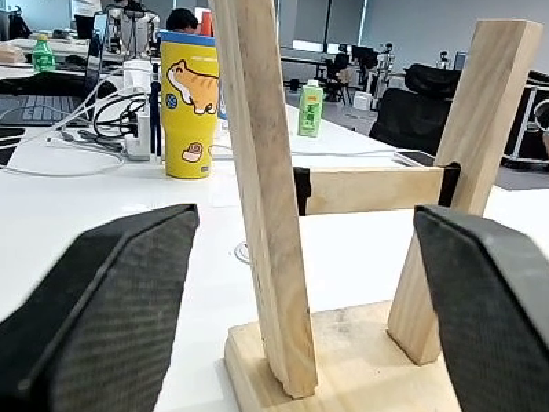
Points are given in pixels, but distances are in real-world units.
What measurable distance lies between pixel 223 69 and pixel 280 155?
0.156ft

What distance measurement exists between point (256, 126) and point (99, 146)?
0.67 m

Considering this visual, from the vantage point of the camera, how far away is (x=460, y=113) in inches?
10.06

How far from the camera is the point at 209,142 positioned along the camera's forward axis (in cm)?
64.7

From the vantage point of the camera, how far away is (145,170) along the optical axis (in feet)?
2.21

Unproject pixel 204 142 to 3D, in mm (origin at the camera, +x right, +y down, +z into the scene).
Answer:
(-106, -97, 639)

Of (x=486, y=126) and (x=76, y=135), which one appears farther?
(x=76, y=135)

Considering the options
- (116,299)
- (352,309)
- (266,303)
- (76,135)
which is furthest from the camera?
(76,135)

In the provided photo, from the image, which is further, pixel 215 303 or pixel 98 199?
pixel 98 199

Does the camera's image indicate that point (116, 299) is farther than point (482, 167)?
No

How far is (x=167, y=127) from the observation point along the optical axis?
0.63 m

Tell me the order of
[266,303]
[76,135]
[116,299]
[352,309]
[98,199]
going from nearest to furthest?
[116,299]
[266,303]
[352,309]
[98,199]
[76,135]

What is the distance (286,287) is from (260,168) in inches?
2.43

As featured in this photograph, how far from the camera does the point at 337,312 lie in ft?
1.01

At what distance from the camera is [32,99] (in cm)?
107.5

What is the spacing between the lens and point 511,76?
0.755 feet

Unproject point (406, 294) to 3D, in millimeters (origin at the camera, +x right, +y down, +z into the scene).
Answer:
(88, 58, 273)

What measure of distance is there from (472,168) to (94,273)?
0.769 feet

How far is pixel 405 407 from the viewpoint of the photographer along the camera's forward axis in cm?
23.0

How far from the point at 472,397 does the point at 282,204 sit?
133 mm

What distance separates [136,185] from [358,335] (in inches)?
16.40

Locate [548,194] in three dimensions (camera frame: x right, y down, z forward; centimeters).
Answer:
(50.3, -2.0, 73.7)

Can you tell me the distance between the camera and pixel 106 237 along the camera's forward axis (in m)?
0.07
